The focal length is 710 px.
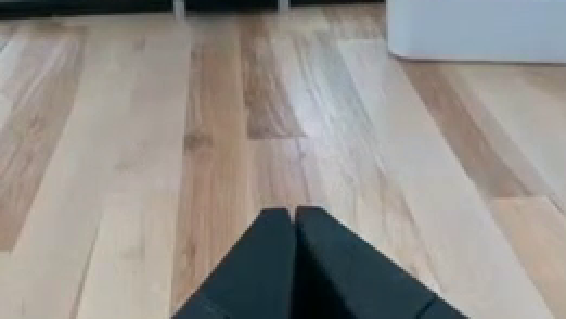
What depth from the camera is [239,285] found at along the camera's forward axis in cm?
7.8

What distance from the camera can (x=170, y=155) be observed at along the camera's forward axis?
465 mm

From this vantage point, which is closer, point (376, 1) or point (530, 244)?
point (530, 244)

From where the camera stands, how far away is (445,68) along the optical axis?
0.588 m

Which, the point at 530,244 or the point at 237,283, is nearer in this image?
the point at 237,283

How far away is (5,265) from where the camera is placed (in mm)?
361

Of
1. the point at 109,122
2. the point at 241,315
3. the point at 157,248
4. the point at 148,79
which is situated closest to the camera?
the point at 241,315

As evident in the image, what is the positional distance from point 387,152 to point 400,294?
1.298 ft

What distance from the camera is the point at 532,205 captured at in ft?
1.368

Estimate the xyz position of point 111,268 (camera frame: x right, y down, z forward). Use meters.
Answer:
(-0.089, 0.056, 0.361)

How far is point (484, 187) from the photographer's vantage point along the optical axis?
1.419 feet

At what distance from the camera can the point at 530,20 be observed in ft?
1.885

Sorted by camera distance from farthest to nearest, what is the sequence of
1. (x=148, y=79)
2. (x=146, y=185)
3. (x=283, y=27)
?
(x=283, y=27), (x=148, y=79), (x=146, y=185)

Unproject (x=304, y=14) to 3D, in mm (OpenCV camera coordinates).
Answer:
(21, -149, 715)

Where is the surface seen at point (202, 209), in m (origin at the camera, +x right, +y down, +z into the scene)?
(-0.048, 0.029, 0.409)

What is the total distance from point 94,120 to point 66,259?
16.6 centimetres

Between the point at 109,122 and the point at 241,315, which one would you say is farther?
the point at 109,122

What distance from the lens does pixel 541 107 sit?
1.728 ft

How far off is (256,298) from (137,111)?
46.1 centimetres

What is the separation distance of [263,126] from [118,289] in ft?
0.617

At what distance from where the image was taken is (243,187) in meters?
0.430

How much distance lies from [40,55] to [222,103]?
0.207m

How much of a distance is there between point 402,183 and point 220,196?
4.35 inches
